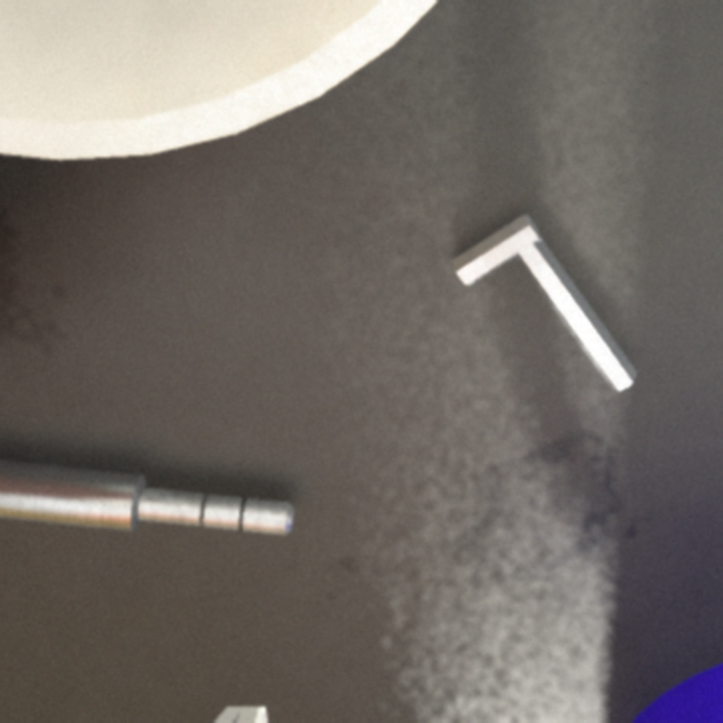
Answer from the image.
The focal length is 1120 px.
To get my fingers lined up with the hex key, which way and how far do I move sideways? Use a full sentence.
The horizontal offset in the image from the tool tip to the hex key is 0.008 metres left.
In the camera on the hand, the hex key is how much up or down from the gripper center line? Use a full sentence.
The gripper's vertical error to the hex key, expressed in its own frame, is 0.013 metres up.
Is the spot at column 446, row 432 within 0.02 metres of the gripper's line of approach?
No.
How far ahead of your fingertips is the hex key, counting only the way the gripper faces? Use a full sentence.
The axial distance from the jaws to the hex key is 0.086 metres.
What's the distance between the gripper's fingertips and the plug? Use a full sentence.
The plug sits 0.127 metres from the gripper's fingertips.
